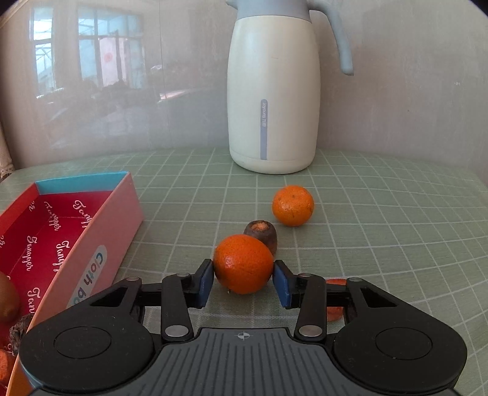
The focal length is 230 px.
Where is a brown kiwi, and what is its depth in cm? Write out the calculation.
Position in the image: (261, 230)
Edges: (249, 223), (277, 243)
Size in pixels = √((277 − 249)² + (243 − 223)²) = 34 px
True size ≈ 2.8 cm
Distance from the camera = focal length × true size / size in pixels = 230 × 2.8 / 34 = 18.9 cm
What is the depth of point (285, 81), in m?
0.233
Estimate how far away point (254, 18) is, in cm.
20.1
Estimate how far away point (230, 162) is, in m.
0.343
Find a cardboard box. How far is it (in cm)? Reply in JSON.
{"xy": [66, 234], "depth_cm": 21.0}
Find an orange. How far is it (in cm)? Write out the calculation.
Position in the image: (243, 260)
Edges: (216, 249), (268, 278)
Size in pixels = √((268 − 216)² + (278 − 249)²) = 60 px
True size ≈ 3.7 cm
Distance from the camera = focal length × true size / size in pixels = 230 × 3.7 / 60 = 14.2 cm
